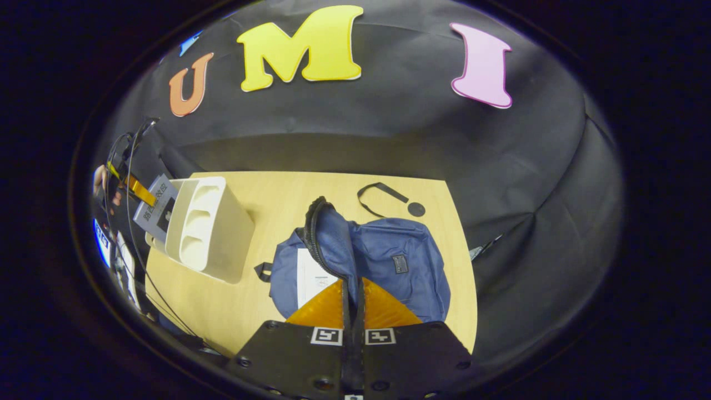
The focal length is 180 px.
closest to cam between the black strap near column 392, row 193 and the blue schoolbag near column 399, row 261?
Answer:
The blue schoolbag
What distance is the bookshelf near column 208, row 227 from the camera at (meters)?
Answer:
0.274 m
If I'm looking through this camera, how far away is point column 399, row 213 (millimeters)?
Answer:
527 mm
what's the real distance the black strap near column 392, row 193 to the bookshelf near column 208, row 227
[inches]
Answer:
20.6 in
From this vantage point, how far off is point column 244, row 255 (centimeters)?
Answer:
41.3 cm
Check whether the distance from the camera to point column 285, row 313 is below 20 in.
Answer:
Yes
